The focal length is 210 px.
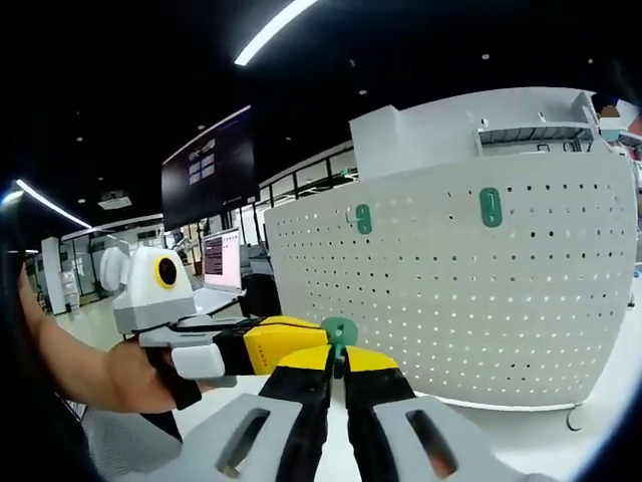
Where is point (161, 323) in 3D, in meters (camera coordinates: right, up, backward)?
(-0.127, -0.057, -0.110)

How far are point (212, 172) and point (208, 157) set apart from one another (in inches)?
2.82

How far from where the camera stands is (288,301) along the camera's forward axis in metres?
0.50

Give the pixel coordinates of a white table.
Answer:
[592,447]

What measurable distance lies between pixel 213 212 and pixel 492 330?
817 millimetres

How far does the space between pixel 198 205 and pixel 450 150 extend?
8.838ft

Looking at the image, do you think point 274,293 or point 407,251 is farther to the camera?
point 274,293

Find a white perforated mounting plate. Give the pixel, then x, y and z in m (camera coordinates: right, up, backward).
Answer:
(502, 301), at (0.205, -0.067, -0.192)

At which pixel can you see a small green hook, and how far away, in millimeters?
(339, 331), 129 millimeters

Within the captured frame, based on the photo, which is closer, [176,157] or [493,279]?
[493,279]

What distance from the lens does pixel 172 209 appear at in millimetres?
736

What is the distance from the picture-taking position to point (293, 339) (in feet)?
0.34

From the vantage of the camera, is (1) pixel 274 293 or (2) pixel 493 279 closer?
(2) pixel 493 279

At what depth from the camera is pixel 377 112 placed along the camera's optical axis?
254.9 centimetres

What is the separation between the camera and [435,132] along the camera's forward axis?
2.23 metres

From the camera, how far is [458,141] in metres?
2.06

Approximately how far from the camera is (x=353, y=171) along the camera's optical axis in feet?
12.60

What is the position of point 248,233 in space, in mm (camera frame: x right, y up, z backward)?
(-2181, 335, -5125)

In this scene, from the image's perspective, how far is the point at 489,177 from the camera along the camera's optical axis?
0.18 m

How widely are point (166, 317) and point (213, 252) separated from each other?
32.37 inches
